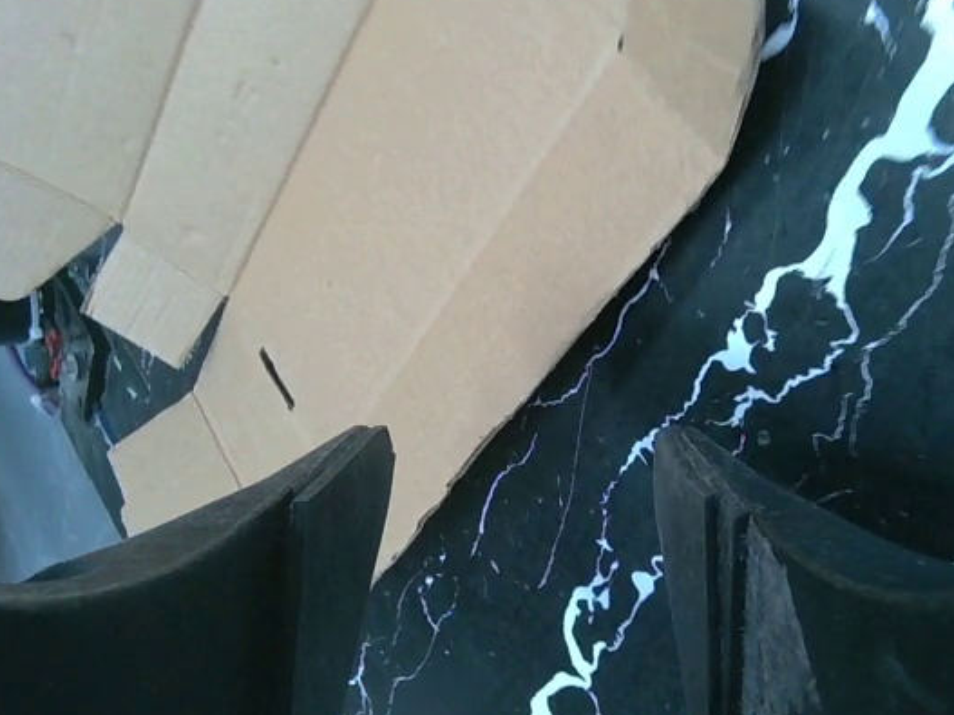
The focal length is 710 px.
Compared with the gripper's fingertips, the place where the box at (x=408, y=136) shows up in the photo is higher.
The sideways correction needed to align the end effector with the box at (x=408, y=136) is 1.5 inches to the left.
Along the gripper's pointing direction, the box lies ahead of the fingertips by 4.6 inches.
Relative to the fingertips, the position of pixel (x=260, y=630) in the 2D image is lower.
